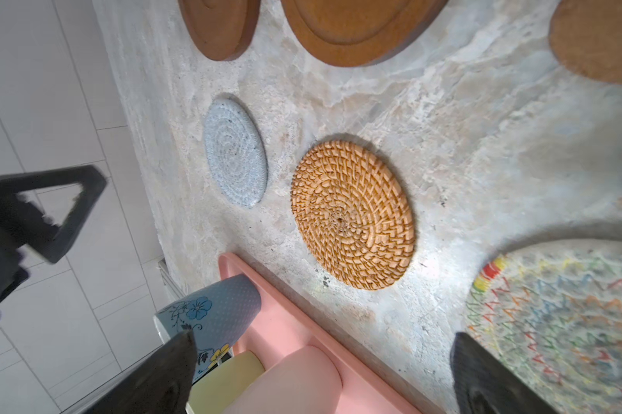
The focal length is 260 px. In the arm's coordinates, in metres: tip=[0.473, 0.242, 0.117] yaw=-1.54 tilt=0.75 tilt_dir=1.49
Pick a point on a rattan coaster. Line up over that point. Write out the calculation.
Rattan coaster: pixel (349, 202)
Spot straight below the gripper: (421, 239)
Offset right in the image ≈ -0.050 m
Offset up in the image ≈ 0.011 m
Image right, in the arm's axes = (cos(yaw), sin(yaw)) = (cos(-1.54), sin(-1.54)) = (0.031, -1.000)
Image up, in the arm's axes = (-sin(yaw), cos(yaw)) = (1.000, 0.031)
Move = offset right × image right + offset up × image up = -0.050 × (0.031, -1.000) + 0.011 × (1.000, 0.031) = (0.009, 0.050) m
Goal = tip + move = (0.473, 0.242) + (0.009, 0.050) = (0.482, 0.292) m
Distance to move = √(0.009² + 0.050²) = 0.051 m
Lined up before the move (within 0.02 m)? 0.051 ≥ 0.02, so no
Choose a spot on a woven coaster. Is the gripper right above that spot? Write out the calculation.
Woven coaster: pixel (234, 150)
Spot straight below the gripper: (421, 239)
Offset right in the image ≈ -0.187 m
Offset up in the image ≈ 0.025 m
Image right, in the arm's axes = (cos(yaw), sin(yaw)) = (cos(-1.54), sin(-1.54)) = (0.031, -1.000)
Image up, in the arm's axes = (-sin(yaw), cos(yaw)) = (1.000, 0.031)
Move = offset right × image right + offset up × image up = -0.187 × (0.031, -1.000) + 0.025 × (1.000, 0.031) = (0.019, 0.188) m
Goal = tip + move = (0.473, 0.242) + (0.019, 0.188) = (0.492, 0.430) m
Distance to move = √(0.019² + 0.188²) = 0.189 m
Lined up (within 0.02 m)? 0.189 ≥ 0.02, so no
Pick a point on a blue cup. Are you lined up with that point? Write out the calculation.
Blue cup: pixel (219, 310)
Spot straight below the gripper: (421, 239)
Offset right in the image ≈ -0.189 m
Offset up in the image ≈ -0.140 m
Image right, in the arm's axes = (cos(yaw), sin(yaw)) = (cos(-1.54), sin(-1.54)) = (0.031, -1.000)
Image up, in the arm's axes = (-sin(yaw), cos(yaw)) = (1.000, 0.031)
Move = offset right × image right + offset up × image up = -0.189 × (0.031, -1.000) + (-0.140) × (1.000, 0.031) = (-0.146, 0.185) m
Goal = tip + move = (0.473, 0.242) + (-0.146, 0.185) = (0.327, 0.427) m
Distance to move = √((-0.146)² + 0.185²) = 0.236 m
Lined up (within 0.02 m)? 0.236 ≥ 0.02, so no
